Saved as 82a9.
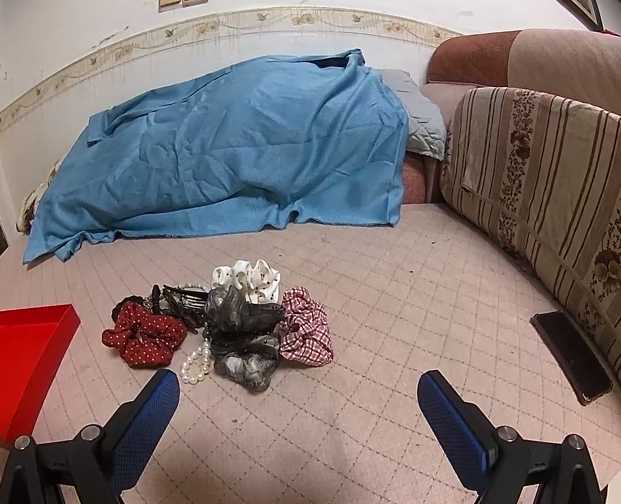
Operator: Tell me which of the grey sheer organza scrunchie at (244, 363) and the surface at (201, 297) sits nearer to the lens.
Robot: The grey sheer organza scrunchie at (244, 363).
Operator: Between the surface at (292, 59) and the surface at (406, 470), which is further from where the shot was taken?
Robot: The surface at (292, 59).
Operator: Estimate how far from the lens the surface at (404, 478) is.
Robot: About 166 mm.
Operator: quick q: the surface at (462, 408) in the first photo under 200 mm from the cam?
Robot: Yes.
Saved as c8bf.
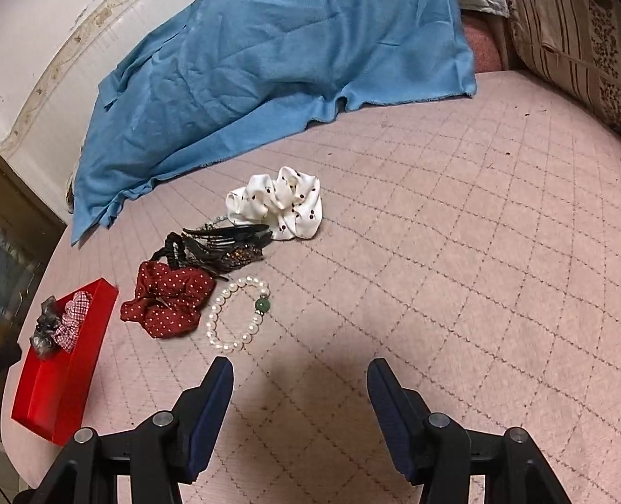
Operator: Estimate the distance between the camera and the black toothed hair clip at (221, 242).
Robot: About 262 mm.
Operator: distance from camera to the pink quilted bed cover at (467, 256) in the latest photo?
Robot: About 190 mm.
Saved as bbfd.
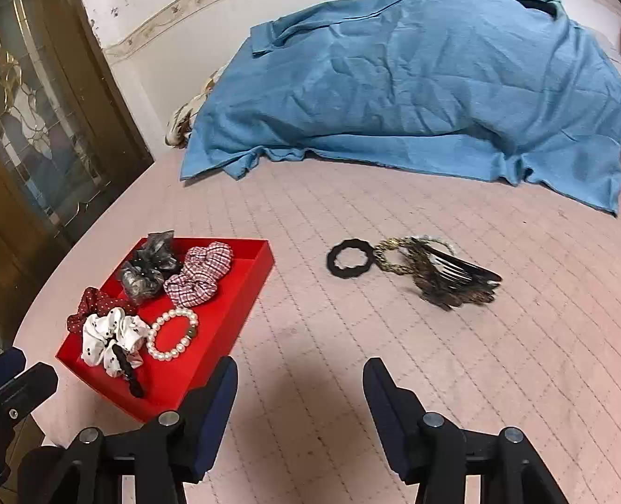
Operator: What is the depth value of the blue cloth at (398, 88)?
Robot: About 423 mm.
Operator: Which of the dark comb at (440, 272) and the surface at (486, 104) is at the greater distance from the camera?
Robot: The surface at (486, 104).
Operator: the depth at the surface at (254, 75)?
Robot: About 627 mm.
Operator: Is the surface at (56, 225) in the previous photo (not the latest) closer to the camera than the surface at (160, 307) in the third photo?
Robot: No.
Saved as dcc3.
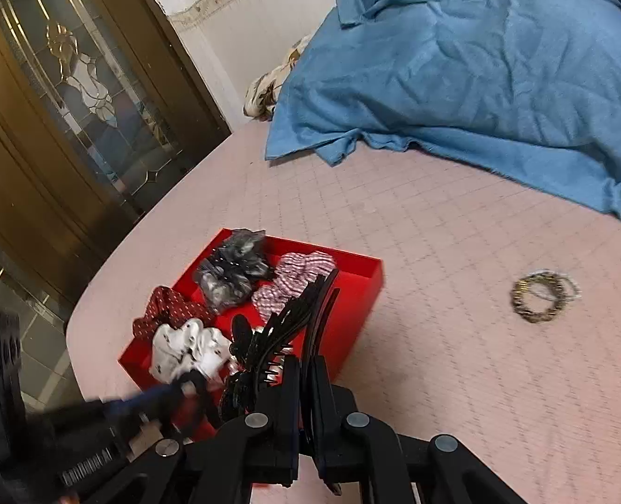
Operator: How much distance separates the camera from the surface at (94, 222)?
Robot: About 801 mm.
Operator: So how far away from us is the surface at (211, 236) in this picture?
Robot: About 462 mm.
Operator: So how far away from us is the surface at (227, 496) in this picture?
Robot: About 41 mm.
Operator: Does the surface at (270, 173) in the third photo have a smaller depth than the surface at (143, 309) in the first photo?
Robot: No.
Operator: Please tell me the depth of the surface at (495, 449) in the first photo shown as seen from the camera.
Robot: About 51 mm.
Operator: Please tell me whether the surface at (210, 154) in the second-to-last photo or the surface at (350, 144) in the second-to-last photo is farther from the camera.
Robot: The surface at (210, 154) in the second-to-last photo.
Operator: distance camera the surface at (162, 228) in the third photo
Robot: About 483 mm.
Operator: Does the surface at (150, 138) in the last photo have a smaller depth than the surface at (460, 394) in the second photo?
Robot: No.
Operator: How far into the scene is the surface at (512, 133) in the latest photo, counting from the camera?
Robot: About 342 mm.
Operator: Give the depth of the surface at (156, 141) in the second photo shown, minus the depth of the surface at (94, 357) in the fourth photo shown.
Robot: 131 mm.
